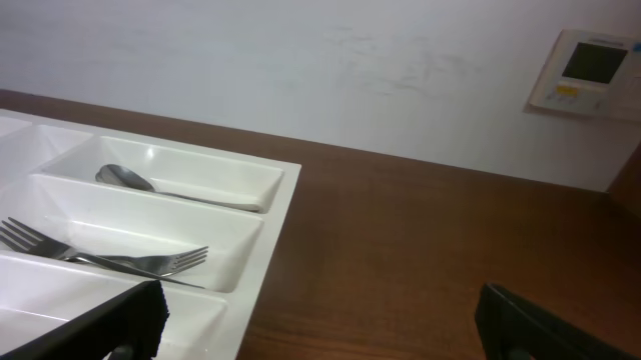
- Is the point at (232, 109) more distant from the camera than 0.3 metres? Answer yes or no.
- Yes.
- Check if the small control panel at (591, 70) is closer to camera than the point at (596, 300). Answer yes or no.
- No.
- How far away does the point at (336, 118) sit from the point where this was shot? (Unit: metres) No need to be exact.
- 0.60 metres.
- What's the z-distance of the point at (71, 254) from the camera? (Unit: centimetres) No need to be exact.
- 30 centimetres.
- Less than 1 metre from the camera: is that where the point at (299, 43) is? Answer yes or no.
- Yes.
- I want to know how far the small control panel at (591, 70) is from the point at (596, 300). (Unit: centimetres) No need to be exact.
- 37 centimetres.
